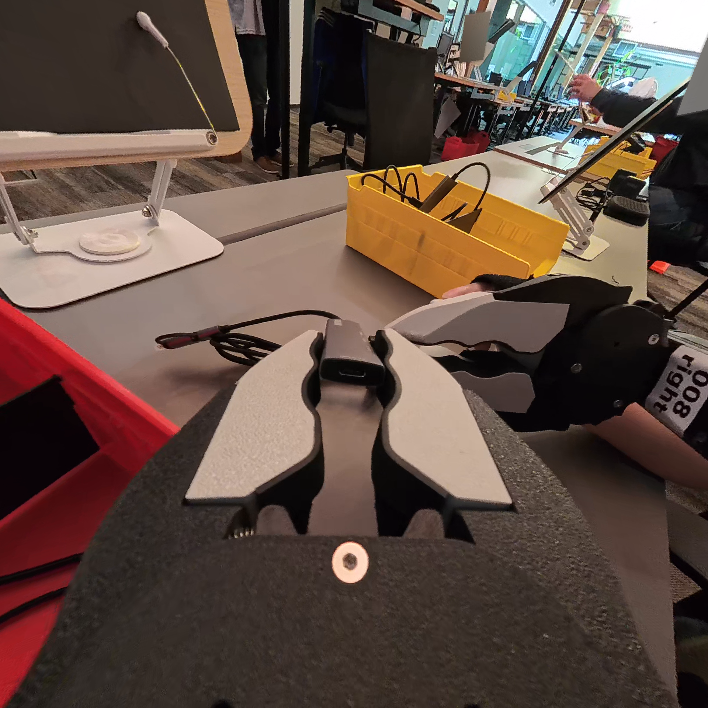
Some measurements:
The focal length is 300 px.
(1) i need the depth for the surface at (395, 365)
Answer in cm.
Solution: 10.4 cm
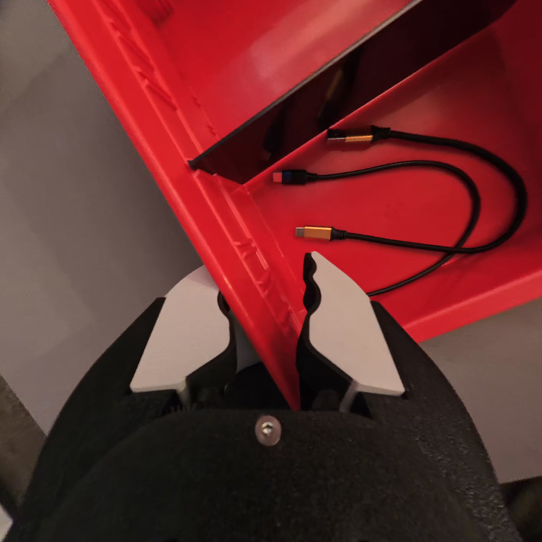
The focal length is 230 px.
(2) i need the depth for the surface at (233, 351)
Answer in cm.
Solution: 7.4 cm
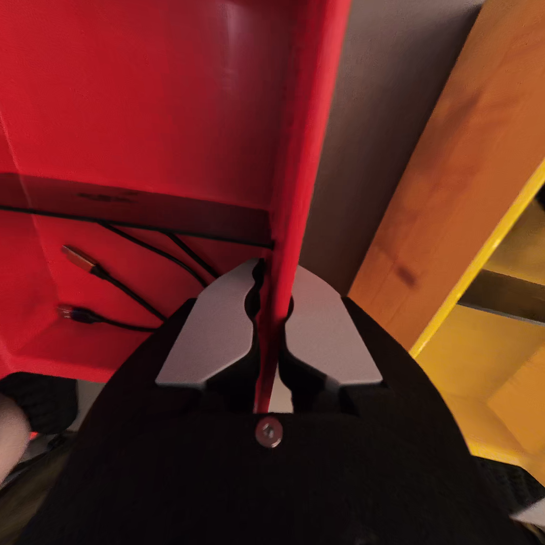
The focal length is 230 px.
(3) i need the depth for the surface at (335, 324)
Answer in cm.
Solution: 8.3 cm
